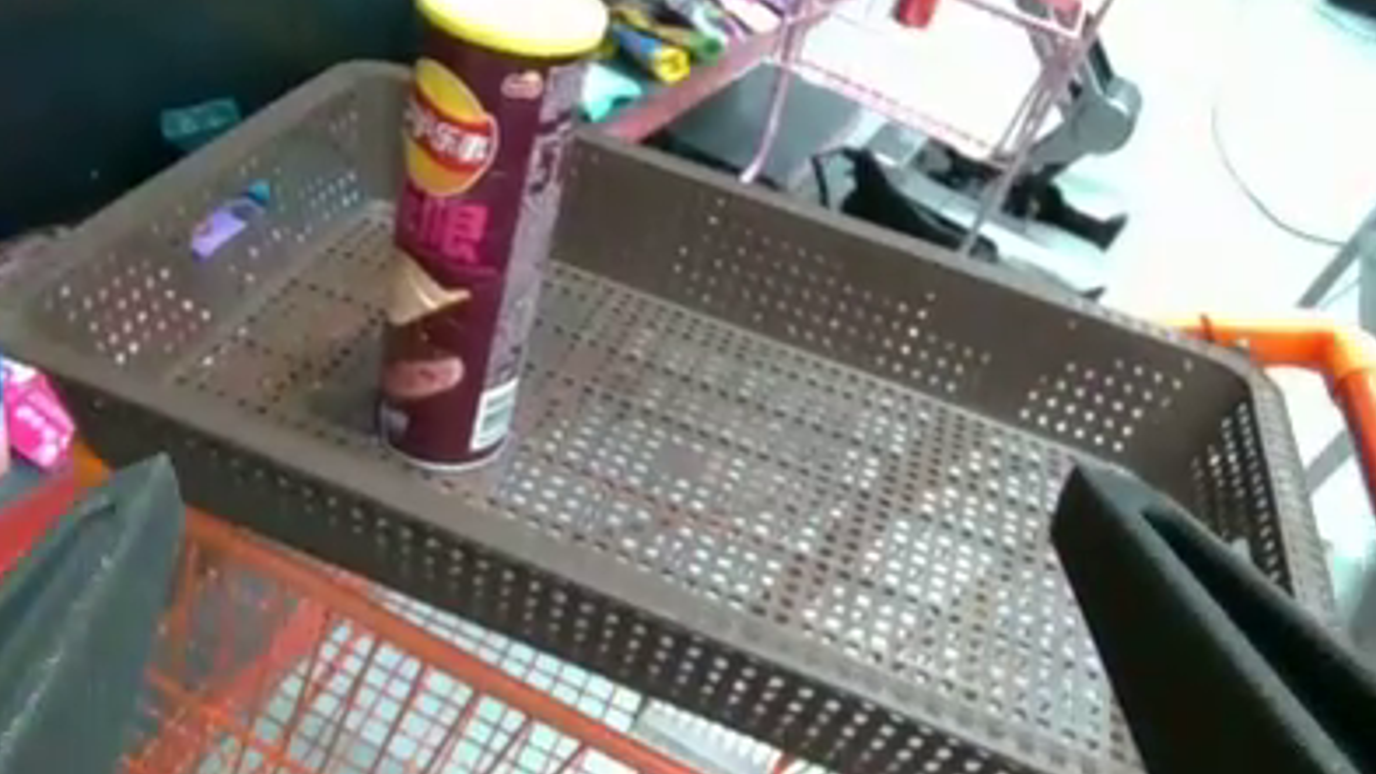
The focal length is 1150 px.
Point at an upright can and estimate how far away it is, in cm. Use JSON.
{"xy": [477, 215], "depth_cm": 45.2}
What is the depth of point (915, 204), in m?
1.95
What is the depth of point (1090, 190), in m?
2.15
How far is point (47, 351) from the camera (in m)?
0.45
